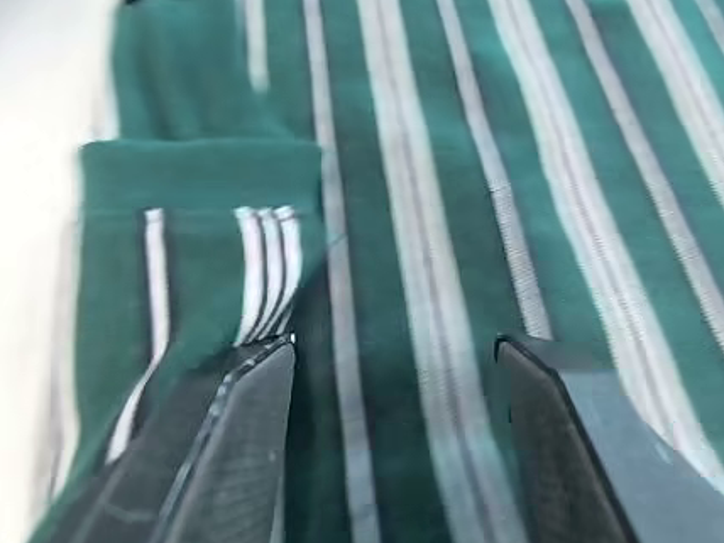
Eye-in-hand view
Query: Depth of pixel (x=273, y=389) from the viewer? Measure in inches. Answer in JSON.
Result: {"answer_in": 3.3}
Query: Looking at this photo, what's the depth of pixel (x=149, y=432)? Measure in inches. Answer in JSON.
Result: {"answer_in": 2.5}
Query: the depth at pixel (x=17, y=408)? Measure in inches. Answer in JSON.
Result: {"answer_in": 4.1}
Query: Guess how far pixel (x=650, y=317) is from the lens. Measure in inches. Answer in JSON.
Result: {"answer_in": 4.4}
